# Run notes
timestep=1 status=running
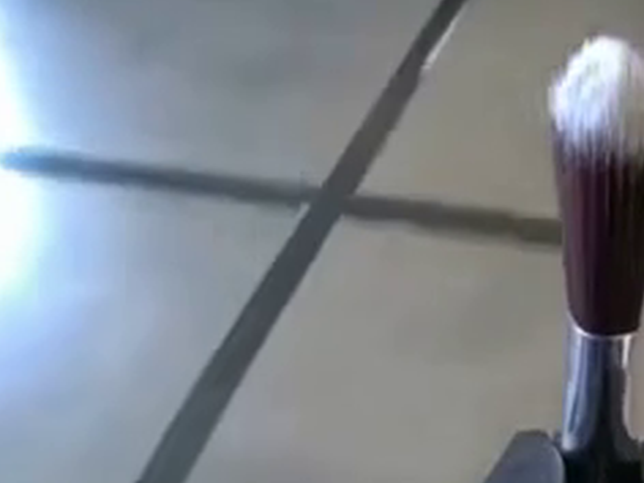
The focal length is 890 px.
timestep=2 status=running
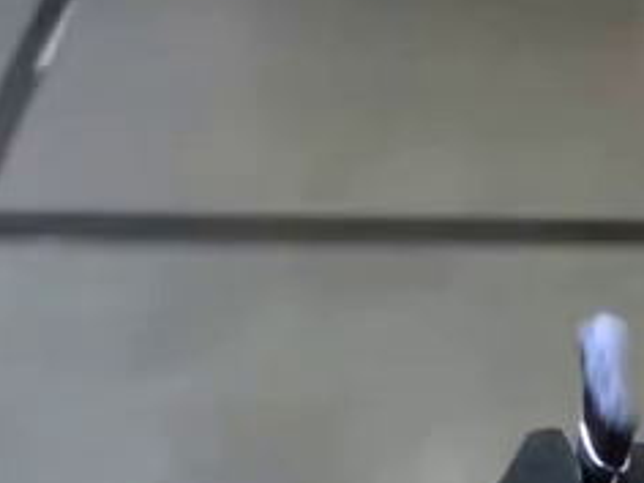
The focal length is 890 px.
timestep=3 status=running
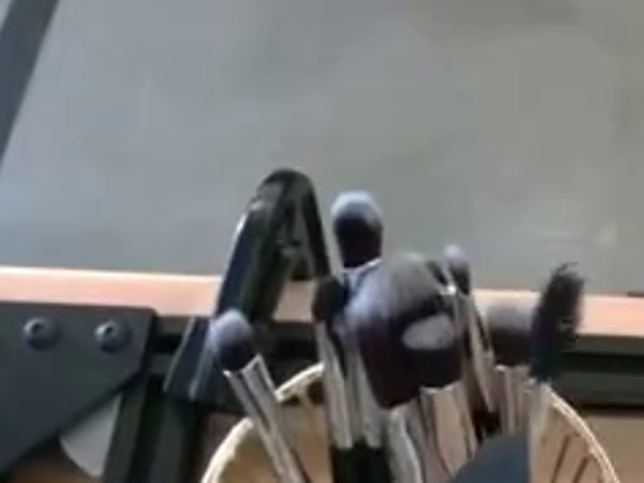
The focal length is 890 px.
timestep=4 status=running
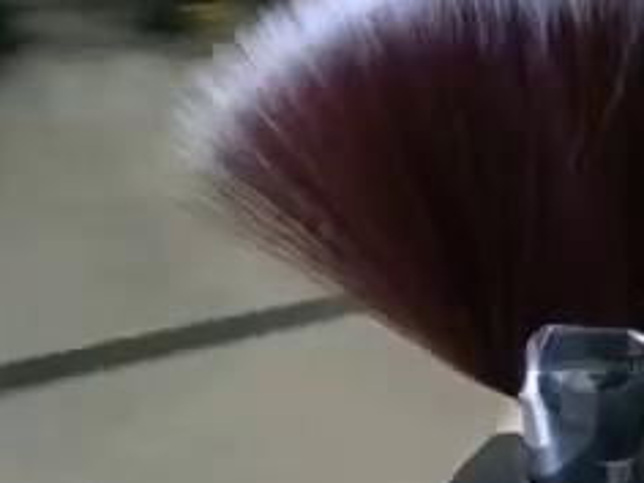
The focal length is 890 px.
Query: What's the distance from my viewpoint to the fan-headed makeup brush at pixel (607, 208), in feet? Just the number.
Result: 0.3
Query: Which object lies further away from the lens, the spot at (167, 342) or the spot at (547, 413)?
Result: spot at (167, 342)
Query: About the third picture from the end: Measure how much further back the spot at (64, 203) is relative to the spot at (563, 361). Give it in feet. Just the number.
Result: 1.1
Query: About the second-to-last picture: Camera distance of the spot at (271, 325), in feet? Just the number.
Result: 0.9
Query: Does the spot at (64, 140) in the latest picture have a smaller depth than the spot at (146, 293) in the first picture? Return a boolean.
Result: False
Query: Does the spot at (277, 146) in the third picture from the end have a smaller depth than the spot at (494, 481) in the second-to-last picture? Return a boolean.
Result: False
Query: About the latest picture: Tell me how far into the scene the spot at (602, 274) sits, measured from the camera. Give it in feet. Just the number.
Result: 0.3
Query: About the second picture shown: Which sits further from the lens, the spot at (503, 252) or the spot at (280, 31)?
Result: spot at (280, 31)
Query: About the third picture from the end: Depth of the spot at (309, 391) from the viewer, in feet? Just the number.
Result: 4.7
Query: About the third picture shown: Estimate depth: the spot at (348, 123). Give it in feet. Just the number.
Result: 4.5
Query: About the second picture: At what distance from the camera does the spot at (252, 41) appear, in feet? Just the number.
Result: 7.0
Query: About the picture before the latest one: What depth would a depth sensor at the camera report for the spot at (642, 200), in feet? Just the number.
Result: 4.1
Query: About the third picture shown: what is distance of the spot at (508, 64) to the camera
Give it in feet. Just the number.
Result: 4.6
